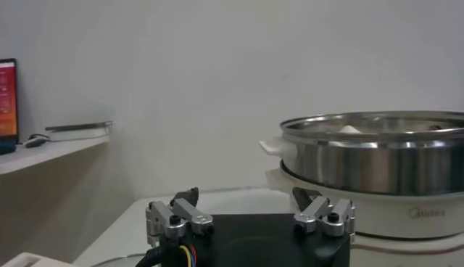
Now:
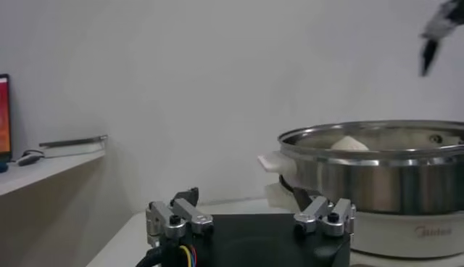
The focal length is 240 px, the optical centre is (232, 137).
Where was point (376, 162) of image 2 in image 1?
[375, 145]
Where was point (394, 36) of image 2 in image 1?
[399, 29]
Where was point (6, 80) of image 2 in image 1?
[14, 64]
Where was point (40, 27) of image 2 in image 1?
[47, 12]
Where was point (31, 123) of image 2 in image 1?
[37, 108]
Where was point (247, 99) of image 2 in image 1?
[250, 89]
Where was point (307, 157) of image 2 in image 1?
[308, 141]
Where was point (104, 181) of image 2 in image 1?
[108, 167]
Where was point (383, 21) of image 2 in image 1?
[388, 13]
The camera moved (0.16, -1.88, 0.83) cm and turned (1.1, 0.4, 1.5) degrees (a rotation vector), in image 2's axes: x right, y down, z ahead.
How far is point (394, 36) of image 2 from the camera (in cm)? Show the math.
Same point in image 1: (399, 29)
Lens distortion: small
Corrected for the turn = (399, 29) rotated by (-1.1, -0.4, -1.5) degrees = (392, 31)
Shift in y = 31 - 36 = -5 px, too small to triangulate
Estimated depth ≈ 64.7 cm
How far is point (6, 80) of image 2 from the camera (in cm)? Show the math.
Same point in image 1: (14, 64)
Lens distortion: small
Corrected for the turn = (14, 64) rotated by (-1.1, -0.4, -1.5) degrees = (10, 74)
Shift in y = 74 - 80 = -6 px, too small to triangulate
Estimated depth ≈ 68.2 cm
